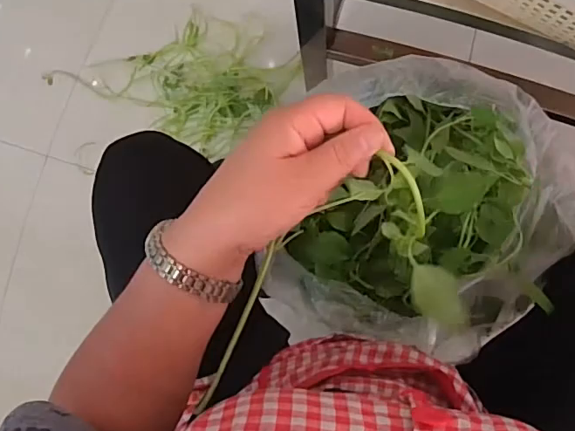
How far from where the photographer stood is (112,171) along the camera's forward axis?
0.527 metres

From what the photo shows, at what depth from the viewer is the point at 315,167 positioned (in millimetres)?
306

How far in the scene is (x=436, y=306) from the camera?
1.194 feet

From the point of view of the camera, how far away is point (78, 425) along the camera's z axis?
0.286 meters

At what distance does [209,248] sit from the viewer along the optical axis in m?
0.314

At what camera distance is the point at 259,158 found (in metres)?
0.306
